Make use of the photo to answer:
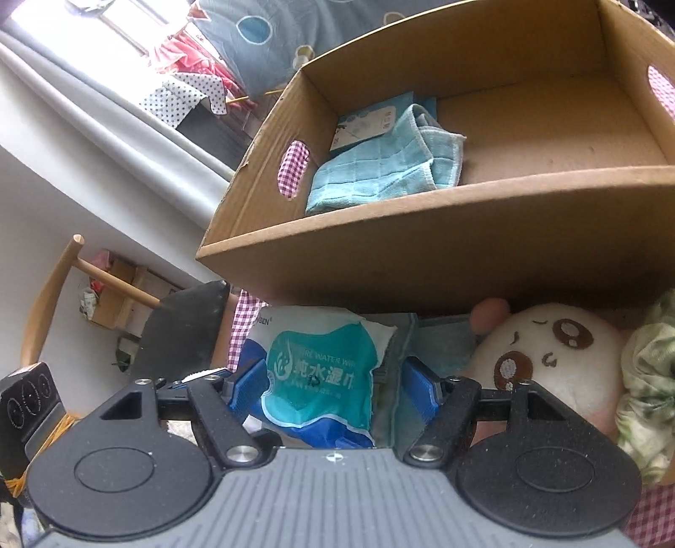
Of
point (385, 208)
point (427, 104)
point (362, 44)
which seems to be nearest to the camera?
point (385, 208)

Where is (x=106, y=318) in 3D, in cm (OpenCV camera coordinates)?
(-92.8, 12.1, 102.8)

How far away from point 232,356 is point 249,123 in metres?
1.908

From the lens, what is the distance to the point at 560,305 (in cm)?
12.4

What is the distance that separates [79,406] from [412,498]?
1771mm

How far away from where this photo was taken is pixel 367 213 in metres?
0.132

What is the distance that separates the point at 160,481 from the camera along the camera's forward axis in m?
0.042

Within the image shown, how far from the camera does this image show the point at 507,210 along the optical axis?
0.332ft

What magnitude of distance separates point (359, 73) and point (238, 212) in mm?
224

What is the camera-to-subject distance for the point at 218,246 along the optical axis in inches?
7.95

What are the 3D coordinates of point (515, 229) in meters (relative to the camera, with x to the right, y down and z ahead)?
(0.071, -0.023, 0.109)

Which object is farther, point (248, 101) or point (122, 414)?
point (248, 101)

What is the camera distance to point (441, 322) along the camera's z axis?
198 mm

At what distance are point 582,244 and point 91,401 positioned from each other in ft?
5.909

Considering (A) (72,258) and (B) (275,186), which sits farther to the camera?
(A) (72,258)

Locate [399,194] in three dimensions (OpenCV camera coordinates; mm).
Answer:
(52, -77, 245)

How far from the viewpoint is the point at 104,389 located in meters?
1.216

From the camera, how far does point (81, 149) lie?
2.415 ft

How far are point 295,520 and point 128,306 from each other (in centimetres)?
130.7

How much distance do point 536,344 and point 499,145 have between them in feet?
0.693

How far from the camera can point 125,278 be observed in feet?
3.702

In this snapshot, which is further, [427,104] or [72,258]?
[72,258]

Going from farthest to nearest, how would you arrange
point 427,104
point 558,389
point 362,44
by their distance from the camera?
point 427,104 > point 362,44 > point 558,389
